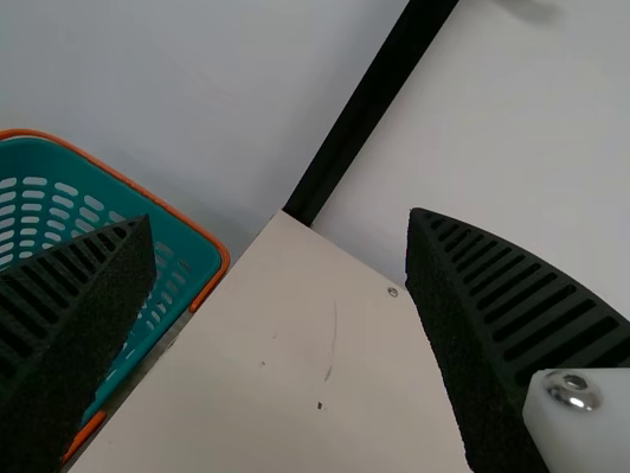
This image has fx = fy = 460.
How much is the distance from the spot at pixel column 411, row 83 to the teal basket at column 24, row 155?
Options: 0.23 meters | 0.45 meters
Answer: 0.45 meters
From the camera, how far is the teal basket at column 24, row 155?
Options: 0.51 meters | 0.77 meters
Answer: 0.51 meters
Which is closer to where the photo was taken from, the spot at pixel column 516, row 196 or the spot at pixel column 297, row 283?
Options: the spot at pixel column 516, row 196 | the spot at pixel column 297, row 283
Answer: the spot at pixel column 297, row 283
